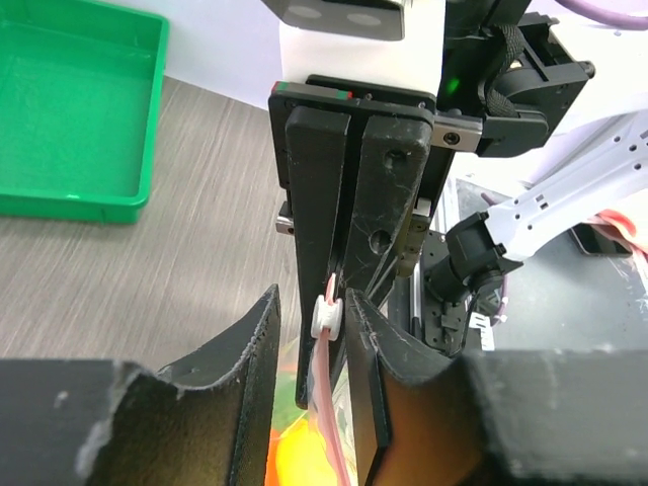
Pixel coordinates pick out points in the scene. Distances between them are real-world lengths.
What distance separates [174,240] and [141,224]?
0.04m

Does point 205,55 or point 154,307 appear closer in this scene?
point 154,307

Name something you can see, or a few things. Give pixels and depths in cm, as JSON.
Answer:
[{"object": "white slider", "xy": [327, 319], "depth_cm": 15.5}]

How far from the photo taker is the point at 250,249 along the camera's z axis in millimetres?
527

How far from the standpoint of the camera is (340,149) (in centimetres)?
13.6

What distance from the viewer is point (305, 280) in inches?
6.32

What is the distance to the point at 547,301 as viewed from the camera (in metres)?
0.66

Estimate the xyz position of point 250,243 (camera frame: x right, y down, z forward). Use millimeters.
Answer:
(-99, -2, 532)

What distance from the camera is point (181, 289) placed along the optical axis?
18.44 inches

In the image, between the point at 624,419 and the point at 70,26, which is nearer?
the point at 624,419

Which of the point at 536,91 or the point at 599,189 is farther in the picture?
the point at 599,189

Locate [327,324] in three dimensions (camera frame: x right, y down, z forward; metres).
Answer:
(0.001, 0.031, 0.155)

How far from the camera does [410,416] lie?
0.05 m

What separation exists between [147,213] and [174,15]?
0.34 metres

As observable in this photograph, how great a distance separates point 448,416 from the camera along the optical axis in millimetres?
44

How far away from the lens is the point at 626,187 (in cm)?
37.8

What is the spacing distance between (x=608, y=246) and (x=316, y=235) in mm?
846
